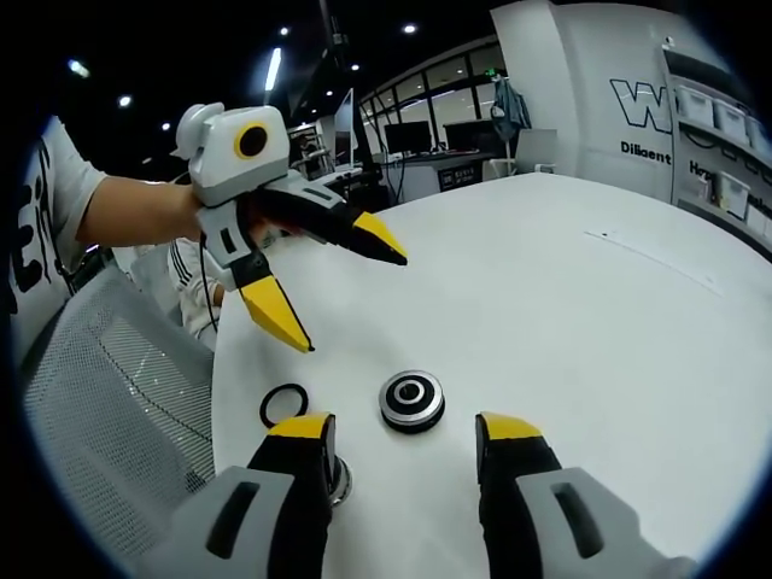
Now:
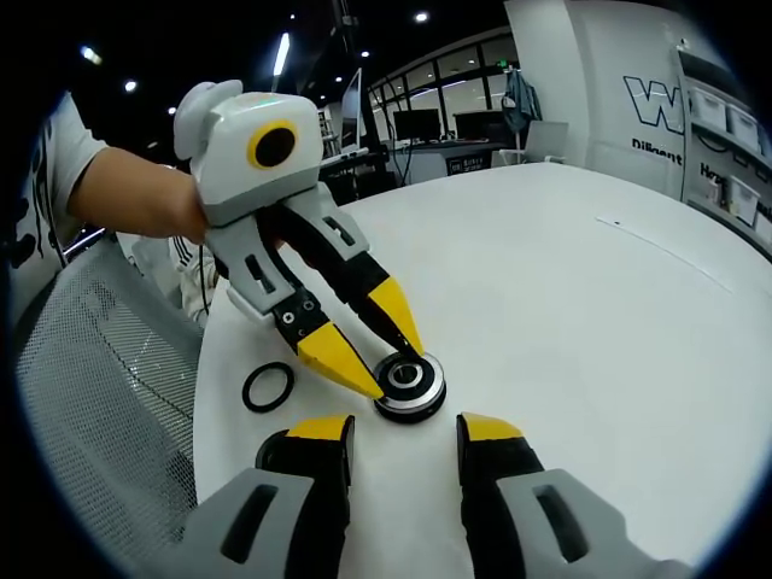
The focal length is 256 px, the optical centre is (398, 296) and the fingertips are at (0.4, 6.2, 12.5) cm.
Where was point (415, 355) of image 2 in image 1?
[417, 374]
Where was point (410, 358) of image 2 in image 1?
[413, 377]
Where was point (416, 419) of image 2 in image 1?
[419, 429]
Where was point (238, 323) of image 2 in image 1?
[247, 341]
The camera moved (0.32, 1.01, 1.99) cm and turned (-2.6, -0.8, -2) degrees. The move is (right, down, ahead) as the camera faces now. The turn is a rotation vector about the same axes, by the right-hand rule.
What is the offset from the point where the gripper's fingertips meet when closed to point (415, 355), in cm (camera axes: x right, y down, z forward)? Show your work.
Match in image 1: (417, 374)
Lens distortion: small
Corrected for the turn = (417, 374) rotated by (2.6, 0.8, 2) degrees = (418, 362)
Shift in y = 362 - 355 = 7 px, too small to triangulate
Depth by eye: about 13.7 cm
Right of the camera = (x - centre x) * depth / focal length = (415 - 398) * 13.7 / 256 = 0.9 cm
Down from the camera = (y - centre y) * depth / focal length = (355 - 296) * 13.7 / 256 = 3.2 cm
From the fingertips = (right, down, depth) - fingertips = (0.9, 3.2, 13.7) - (0.4, 6.2, 12.5) = (0.5, -3.0, 1.2) cm
Between the fingers? no
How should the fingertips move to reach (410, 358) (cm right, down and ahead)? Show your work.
Match in image 1: (413, 377)
Lens distortion: small
Corrected for the turn = (413, 377) rotated by (2.6, 0.8, 2) degrees = (414, 365)
Shift in y = 365 - 358 = 7 px, too small to triangulate
Depth by eye: about 13.9 cm
Right of the camera = (x - centre x) * depth / focal length = (410 - 398) * 13.9 / 256 = 0.7 cm
Down from the camera = (y - centre y) * depth / focal length = (358 - 296) * 13.9 / 256 = 3.4 cm
From the fingertips = (right, down, depth) - fingertips = (0.7, 3.4, 13.9) - (0.4, 6.2, 12.5) = (0.3, -2.8, 1.4) cm
Between the fingers? no
